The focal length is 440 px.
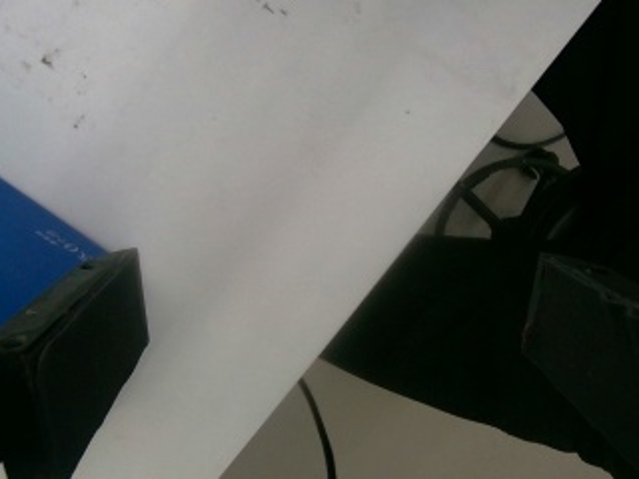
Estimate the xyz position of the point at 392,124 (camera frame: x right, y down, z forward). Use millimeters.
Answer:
(47, -75, 285)

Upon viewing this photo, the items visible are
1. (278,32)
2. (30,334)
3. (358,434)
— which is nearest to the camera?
(30,334)

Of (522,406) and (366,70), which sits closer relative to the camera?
(366,70)

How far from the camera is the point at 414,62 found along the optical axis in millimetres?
279

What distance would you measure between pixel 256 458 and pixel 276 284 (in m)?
0.85

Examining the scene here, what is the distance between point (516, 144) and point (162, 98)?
79.2 cm

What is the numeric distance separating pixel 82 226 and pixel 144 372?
0.11 metres

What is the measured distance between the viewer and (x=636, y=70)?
41.1 cm

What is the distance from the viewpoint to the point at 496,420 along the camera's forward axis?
0.43 m

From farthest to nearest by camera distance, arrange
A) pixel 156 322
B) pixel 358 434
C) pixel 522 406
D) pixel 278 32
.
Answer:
pixel 358 434
pixel 522 406
pixel 156 322
pixel 278 32

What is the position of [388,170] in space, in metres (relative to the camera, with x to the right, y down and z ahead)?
(0.045, -0.046, 0.290)

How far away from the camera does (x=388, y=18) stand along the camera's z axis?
27.3cm

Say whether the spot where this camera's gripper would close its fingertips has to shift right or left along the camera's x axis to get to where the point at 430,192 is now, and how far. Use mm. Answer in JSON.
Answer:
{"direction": "right", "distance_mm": 72}

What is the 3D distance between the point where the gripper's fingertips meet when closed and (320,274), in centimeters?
18.7

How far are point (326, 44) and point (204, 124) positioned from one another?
9.2 cm

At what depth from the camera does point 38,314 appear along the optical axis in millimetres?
70

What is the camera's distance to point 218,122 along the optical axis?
0.28 meters

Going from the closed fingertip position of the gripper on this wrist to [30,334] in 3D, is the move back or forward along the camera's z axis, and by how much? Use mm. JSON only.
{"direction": "back", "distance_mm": 50}

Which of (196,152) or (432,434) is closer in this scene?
(196,152)

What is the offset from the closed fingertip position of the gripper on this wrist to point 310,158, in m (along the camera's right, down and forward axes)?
(-0.008, -0.061, 0.172)

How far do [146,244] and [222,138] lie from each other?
0.292 feet

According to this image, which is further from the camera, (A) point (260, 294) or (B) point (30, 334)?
(A) point (260, 294)

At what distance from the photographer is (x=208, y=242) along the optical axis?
29.1 centimetres

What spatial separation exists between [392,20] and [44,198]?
0.837 ft

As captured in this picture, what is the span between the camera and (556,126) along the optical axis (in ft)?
2.90

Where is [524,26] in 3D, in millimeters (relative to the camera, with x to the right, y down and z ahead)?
(128, -134, 280)

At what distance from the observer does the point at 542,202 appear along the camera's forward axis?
1.826ft
